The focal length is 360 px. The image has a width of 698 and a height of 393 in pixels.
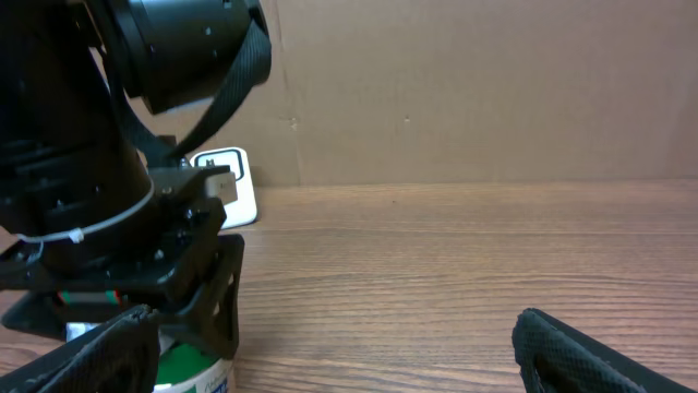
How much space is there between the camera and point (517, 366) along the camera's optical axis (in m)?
0.287

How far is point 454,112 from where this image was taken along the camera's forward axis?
569 mm

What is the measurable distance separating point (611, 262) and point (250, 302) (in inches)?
15.93

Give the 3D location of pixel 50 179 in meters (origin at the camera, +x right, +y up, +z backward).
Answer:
(-0.115, 0.006, -0.136)

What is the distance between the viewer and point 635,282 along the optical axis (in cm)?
36.4

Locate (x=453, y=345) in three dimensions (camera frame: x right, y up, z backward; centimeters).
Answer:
(9.4, -13.2, -31.0)

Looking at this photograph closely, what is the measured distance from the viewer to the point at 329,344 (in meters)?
0.321

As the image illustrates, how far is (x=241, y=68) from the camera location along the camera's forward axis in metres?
0.158

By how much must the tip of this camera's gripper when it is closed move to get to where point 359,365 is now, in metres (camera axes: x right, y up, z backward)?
(0.012, -0.110, -0.205)

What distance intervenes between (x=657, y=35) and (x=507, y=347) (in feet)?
1.619

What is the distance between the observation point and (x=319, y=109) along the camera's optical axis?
59.7 centimetres

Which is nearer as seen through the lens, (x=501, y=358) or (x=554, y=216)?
(x=501, y=358)

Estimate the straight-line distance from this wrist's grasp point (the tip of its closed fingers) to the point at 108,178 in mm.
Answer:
123

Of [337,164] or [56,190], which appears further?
[337,164]

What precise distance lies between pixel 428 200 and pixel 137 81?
47.8 cm

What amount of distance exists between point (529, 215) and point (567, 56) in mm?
241

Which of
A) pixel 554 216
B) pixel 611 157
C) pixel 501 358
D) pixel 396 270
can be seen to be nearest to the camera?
pixel 501 358

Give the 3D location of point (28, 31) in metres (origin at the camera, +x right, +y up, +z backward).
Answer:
(-0.108, 0.056, -0.120)

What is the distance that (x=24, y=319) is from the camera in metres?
0.177

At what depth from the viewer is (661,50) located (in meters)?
0.494

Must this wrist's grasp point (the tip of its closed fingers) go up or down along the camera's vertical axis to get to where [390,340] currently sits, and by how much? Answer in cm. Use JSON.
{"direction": "down", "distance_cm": 9.7}

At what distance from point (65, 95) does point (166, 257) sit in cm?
7.7

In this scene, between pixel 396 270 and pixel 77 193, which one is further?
pixel 396 270

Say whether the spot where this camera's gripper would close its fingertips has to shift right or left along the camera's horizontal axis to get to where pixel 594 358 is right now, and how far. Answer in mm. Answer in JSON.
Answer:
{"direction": "right", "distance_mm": 48}

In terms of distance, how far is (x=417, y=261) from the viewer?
42.4 cm

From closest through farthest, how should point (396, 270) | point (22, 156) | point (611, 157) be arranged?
point (22, 156) < point (396, 270) < point (611, 157)

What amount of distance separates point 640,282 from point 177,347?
17.10 inches
